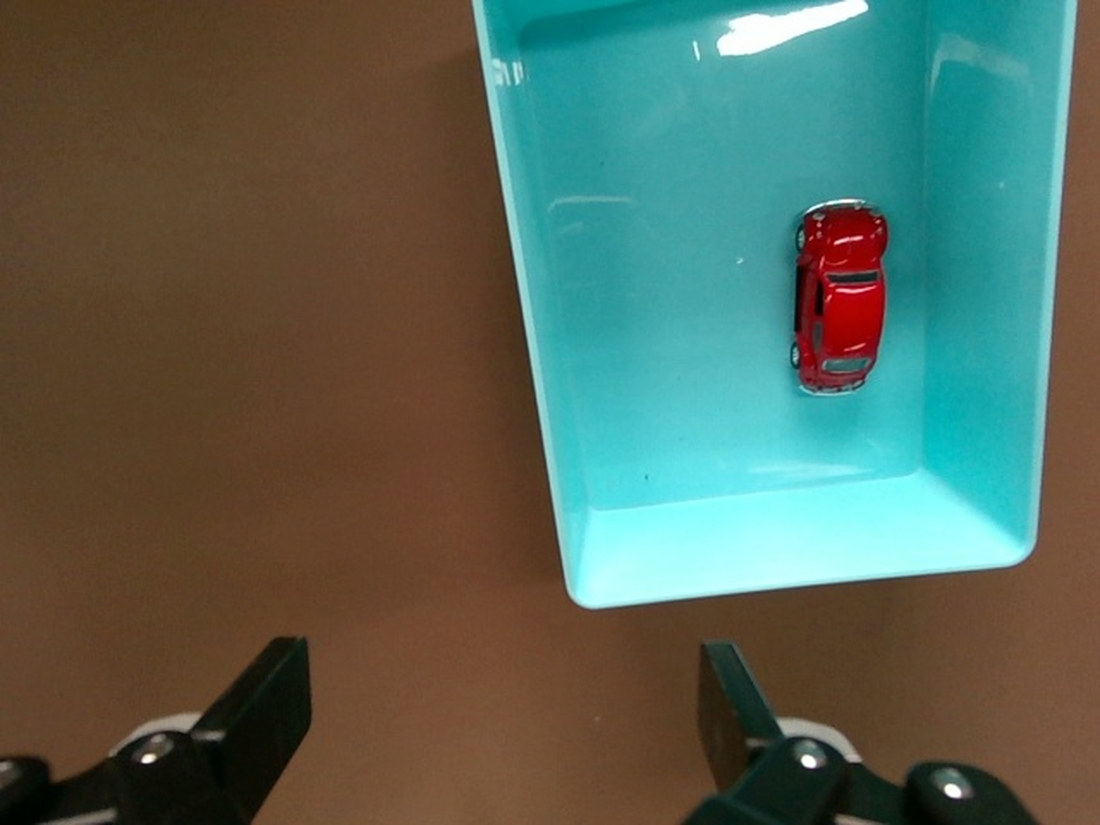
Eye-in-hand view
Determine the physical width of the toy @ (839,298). About 48 millimeters
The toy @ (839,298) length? About 112 millimeters
